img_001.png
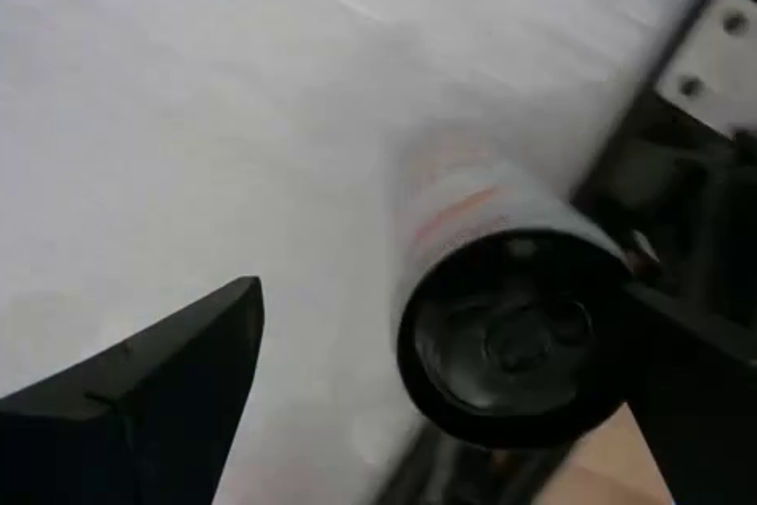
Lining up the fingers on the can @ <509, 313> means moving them 0.6 inches to the right and 0.1 inches down.
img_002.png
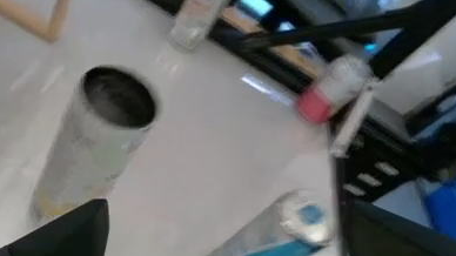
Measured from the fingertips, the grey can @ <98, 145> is 6.0 inches away.
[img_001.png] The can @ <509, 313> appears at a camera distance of 4.3 inches.
